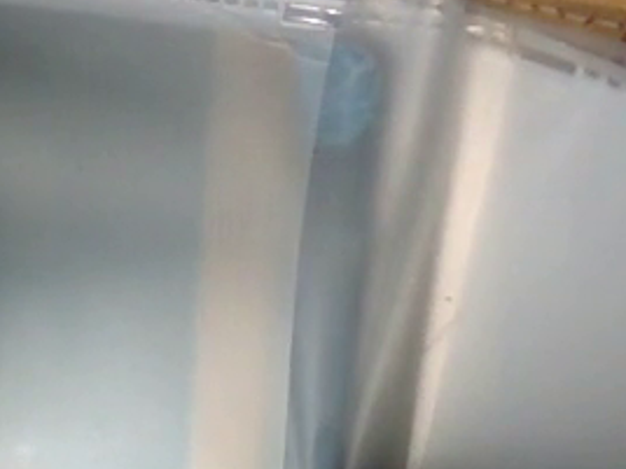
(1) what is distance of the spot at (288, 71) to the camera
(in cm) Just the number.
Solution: 8.5
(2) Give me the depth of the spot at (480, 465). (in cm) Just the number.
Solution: 8.0
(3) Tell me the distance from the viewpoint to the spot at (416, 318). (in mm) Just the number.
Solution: 82
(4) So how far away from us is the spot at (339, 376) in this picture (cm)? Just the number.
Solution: 8.6
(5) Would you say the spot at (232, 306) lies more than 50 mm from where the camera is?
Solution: Yes.
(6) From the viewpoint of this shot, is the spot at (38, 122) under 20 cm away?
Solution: Yes.
